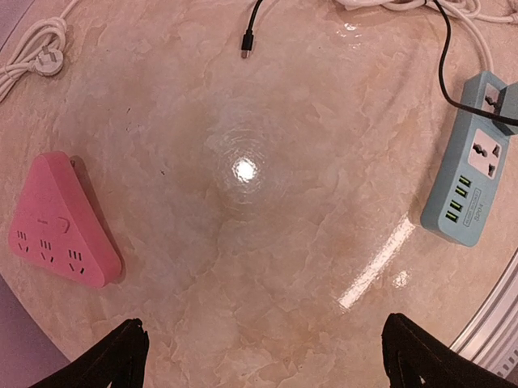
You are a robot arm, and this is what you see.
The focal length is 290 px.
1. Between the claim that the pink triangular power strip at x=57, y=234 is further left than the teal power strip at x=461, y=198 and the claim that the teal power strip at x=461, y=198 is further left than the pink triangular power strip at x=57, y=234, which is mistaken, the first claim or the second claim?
The second claim
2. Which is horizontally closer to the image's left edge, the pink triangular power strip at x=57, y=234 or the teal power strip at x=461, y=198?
The pink triangular power strip
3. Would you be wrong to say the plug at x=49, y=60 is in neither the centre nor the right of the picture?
No
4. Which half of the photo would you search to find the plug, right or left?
Left
